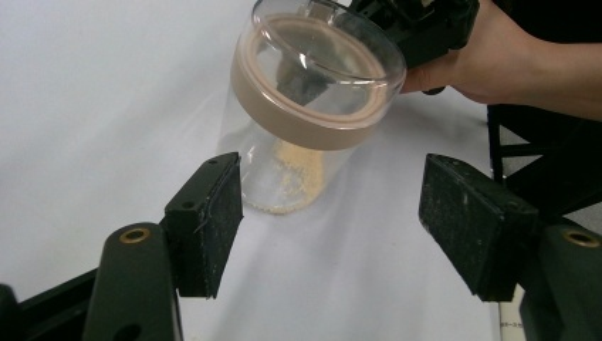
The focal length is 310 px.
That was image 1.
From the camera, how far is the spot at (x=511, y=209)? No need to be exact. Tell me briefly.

About 3 inches.

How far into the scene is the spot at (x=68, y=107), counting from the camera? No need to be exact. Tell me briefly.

Roughly 8 inches.

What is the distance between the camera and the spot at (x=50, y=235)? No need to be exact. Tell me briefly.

About 6 inches.

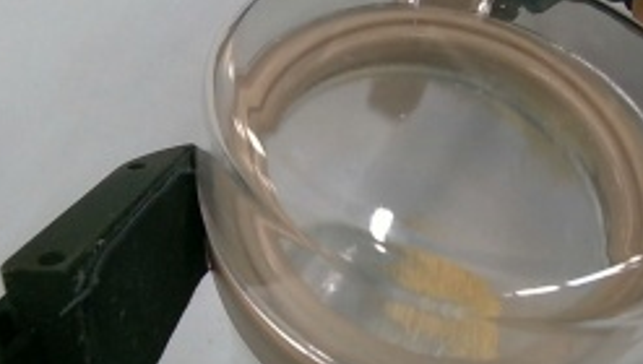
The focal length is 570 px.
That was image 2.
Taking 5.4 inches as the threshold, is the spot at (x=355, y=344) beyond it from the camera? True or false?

false

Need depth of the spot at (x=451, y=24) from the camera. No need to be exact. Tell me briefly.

I'd say 4 inches.

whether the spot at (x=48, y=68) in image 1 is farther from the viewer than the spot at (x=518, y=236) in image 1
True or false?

true

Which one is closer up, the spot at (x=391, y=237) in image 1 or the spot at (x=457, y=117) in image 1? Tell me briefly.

That's the spot at (x=391, y=237) in image 1.

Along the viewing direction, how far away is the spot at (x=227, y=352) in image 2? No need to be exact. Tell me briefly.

About 7 inches from the camera.

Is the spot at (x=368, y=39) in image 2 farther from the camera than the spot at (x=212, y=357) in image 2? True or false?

false

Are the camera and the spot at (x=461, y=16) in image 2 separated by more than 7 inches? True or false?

false

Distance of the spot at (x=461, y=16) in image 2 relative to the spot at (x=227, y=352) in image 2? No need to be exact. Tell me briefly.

roughly 5 inches

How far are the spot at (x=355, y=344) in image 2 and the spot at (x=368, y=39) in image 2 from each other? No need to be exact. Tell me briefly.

Looks like 2 inches.

